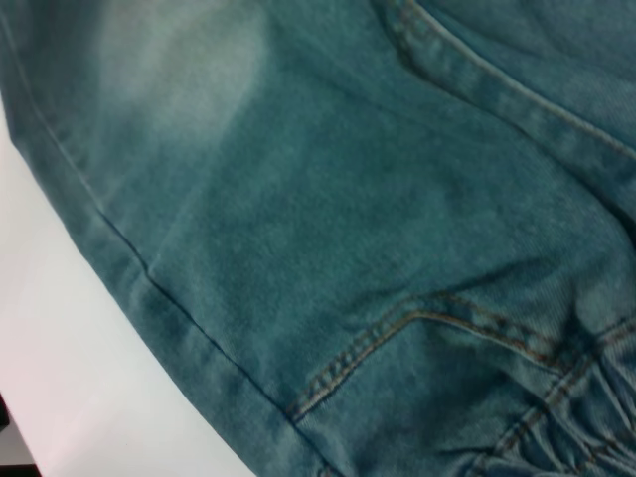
Is the spot at pixel <110, 30> located more distant from the camera compared to the spot at pixel <268, 252>?
Yep.

Give the depth of the spot at pixel <452, 84> relative to the camera. (Unit: centimetres) Use a full sentence.
The estimated depth of the spot at pixel <452, 84> from the camera is 24.8 cm.

From the spot at pixel <452, 84>, how far is the spot at pixel <457, 397>? (Unit: centimetres) Use a full sentence.
The actual distance between the spot at pixel <452, 84> and the spot at pixel <457, 397> is close to 12.4 cm.

Estimate depth: the spot at pixel <323, 443>. (Unit: centimetres) Use a full sentence.
Relative to the camera, the spot at pixel <323, 443> sits at a depth of 23.7 cm.

